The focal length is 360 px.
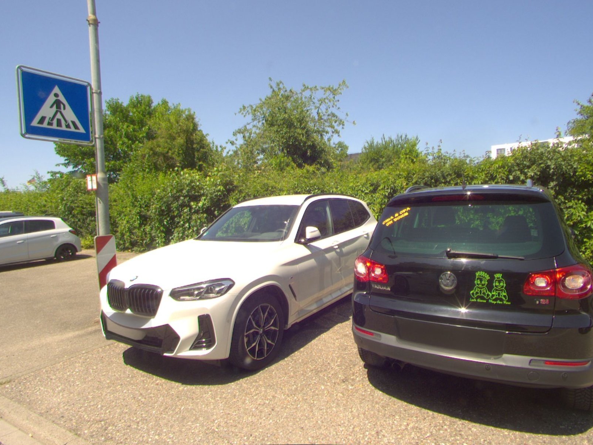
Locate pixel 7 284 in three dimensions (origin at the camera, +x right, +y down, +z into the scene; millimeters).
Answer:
(-6491, 1351, 8286)

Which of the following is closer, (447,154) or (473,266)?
(473,266)

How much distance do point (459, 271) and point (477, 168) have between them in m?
5.67

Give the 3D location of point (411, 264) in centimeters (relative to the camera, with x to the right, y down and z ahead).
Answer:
(81, 28, 253)

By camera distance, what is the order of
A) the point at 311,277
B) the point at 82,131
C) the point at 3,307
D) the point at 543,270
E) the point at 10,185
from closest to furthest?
1. the point at 543,270
2. the point at 311,277
3. the point at 82,131
4. the point at 3,307
5. the point at 10,185

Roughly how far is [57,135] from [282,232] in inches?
121

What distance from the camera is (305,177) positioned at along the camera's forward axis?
11.5m

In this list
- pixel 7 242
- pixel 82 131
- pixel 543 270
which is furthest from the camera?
pixel 7 242

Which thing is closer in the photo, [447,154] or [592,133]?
[447,154]

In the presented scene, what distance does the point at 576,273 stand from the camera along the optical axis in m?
2.20

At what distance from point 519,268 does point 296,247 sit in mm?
2376

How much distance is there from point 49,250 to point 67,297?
219 inches

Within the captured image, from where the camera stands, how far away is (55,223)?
11533mm

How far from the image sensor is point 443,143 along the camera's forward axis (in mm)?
7710

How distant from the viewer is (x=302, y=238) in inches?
170

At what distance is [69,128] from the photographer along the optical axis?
477cm

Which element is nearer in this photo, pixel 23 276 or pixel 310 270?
pixel 310 270

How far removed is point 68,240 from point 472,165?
1187 cm

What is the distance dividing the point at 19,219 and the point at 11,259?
3.80 feet

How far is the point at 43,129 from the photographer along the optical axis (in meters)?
4.55

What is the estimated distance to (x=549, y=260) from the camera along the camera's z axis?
86.9 inches

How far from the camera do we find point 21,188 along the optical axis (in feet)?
73.9

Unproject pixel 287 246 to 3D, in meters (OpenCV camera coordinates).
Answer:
(-0.10, 0.26, 4.05)
